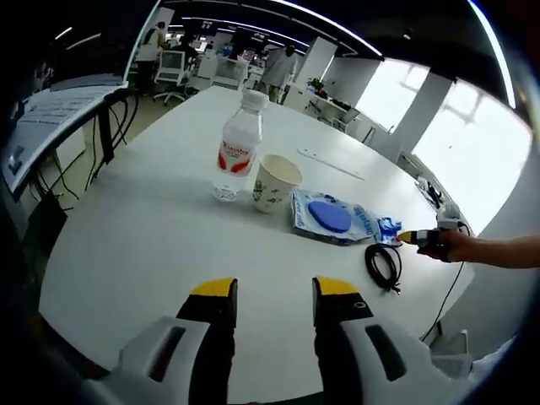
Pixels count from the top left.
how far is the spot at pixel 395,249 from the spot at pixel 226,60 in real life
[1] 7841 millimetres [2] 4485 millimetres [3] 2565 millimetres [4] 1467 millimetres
[3] 2565 millimetres
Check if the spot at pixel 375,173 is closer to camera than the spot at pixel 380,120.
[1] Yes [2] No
[1] Yes
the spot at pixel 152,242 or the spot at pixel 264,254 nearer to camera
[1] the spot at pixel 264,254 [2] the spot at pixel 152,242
[2] the spot at pixel 152,242
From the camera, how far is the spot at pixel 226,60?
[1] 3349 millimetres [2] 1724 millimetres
[2] 1724 millimetres
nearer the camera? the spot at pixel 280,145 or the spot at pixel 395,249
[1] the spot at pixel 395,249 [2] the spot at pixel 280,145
[1] the spot at pixel 395,249
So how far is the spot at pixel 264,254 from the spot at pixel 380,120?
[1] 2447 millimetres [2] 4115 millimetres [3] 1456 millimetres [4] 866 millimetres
[2] 4115 millimetres
